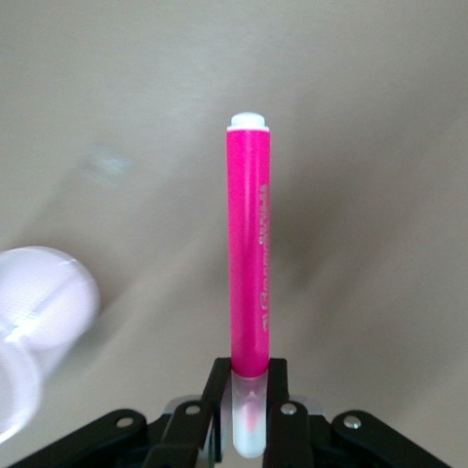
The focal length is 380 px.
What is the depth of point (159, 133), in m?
0.236
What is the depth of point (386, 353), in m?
0.304
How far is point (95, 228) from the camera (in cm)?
24.9
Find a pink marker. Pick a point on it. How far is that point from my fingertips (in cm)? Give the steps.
Where the fingertips would meet: pixel (249, 381), depth ≈ 16.4 cm
Pink marker: pixel (247, 134), depth ≈ 12.1 cm
Forward = object depth − fingertip depth = 12.1 − 16.4 = -4.3 cm
Right of the fingertips ≈ 0.2 cm
Down from the fingertips ≈ -9.6 cm
Straight-line distance = √(forward² + right² + down²) = √((-4.3)² + 0.2² + (-9.6)²) = 10.5 cm
